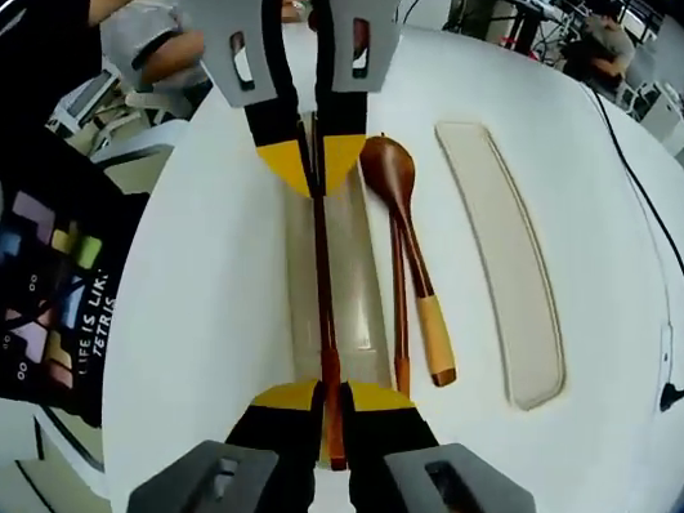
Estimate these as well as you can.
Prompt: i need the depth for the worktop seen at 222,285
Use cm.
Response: About 16.7 cm from the camera.

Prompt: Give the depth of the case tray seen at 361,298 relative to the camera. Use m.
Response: About 0.162 m.

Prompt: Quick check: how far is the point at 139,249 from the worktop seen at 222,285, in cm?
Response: About 9.2 cm, straight-line.

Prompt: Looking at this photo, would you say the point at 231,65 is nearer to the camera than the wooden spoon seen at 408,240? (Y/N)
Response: Y

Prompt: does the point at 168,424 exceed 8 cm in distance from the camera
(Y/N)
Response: Y

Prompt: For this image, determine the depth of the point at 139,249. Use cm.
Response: The point at 139,249 sits about 17.9 cm away.

